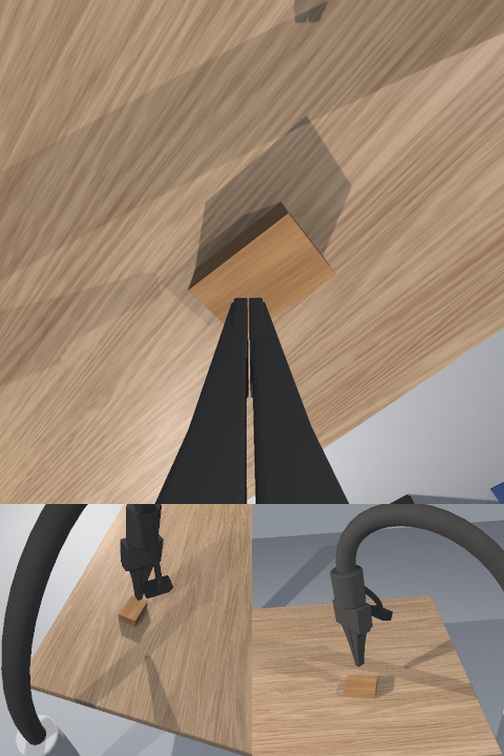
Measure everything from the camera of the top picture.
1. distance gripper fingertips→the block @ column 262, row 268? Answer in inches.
2.0 inches
